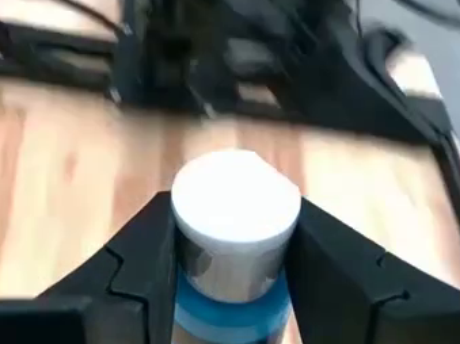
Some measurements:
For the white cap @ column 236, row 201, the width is 1.0 inches.
